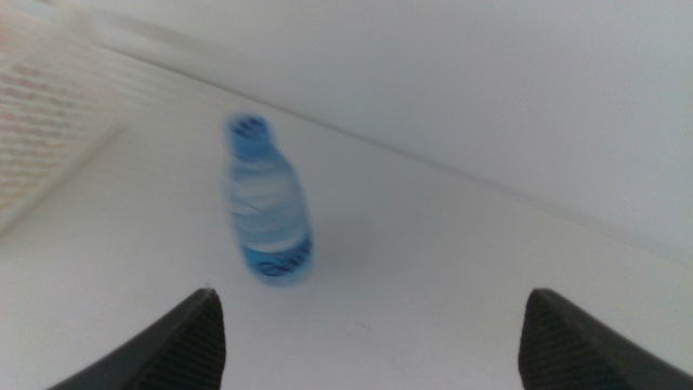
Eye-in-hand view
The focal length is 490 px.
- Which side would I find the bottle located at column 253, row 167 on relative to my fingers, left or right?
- left
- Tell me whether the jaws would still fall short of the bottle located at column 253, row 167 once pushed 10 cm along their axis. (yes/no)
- yes
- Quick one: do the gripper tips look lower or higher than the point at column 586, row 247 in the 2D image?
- lower
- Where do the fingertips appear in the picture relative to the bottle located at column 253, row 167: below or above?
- below
